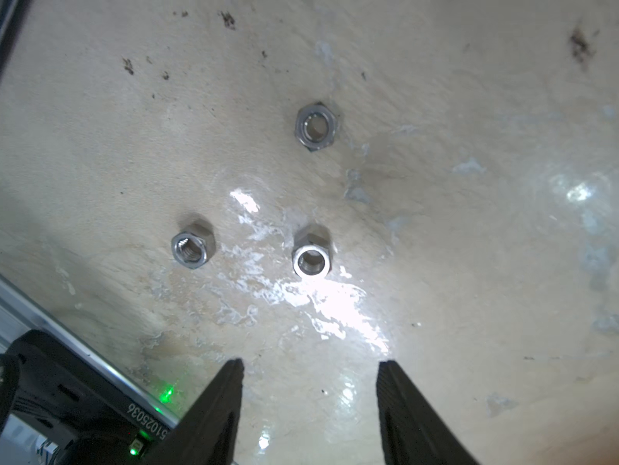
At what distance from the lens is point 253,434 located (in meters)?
0.182

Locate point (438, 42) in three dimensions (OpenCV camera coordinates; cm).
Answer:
(4.8, -6.6, 9.4)

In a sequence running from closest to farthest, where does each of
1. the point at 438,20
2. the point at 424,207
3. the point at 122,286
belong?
the point at 438,20, the point at 424,207, the point at 122,286

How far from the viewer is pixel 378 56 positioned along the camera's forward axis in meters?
0.098

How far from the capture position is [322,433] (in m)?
0.175

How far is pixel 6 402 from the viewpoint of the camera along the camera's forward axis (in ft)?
0.541

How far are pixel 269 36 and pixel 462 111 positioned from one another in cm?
8.1

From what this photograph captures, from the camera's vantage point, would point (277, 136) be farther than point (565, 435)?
No

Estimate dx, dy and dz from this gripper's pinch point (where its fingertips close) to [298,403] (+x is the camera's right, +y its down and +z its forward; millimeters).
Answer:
(-9, 53, 71)

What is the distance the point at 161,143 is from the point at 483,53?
0.137 meters

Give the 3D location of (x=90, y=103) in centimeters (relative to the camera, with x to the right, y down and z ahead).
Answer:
(-9.8, -5.4, 11.7)

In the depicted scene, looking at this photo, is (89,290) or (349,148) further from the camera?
(89,290)

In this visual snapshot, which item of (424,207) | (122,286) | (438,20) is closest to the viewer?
(438,20)

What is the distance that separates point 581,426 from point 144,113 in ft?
0.908

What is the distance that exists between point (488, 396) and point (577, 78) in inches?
5.94

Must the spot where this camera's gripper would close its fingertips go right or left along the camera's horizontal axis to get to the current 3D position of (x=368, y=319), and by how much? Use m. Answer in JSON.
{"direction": "right", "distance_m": 0.030}

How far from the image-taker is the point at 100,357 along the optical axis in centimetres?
17.3

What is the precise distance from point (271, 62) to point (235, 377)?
0.109 m

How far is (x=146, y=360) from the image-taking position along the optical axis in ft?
0.553

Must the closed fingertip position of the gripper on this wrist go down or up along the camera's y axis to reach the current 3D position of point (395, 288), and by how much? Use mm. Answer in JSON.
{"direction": "up", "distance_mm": 22}

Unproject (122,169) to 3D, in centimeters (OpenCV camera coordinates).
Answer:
(-9.0, -2.8, 12.6)

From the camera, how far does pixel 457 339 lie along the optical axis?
13.8 centimetres

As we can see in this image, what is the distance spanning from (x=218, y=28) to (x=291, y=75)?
3.3 cm

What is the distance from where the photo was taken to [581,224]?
0.111m

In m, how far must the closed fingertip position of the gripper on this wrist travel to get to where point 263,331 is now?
0.060

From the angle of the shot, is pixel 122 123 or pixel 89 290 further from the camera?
pixel 89 290

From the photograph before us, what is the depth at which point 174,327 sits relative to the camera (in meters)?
0.156
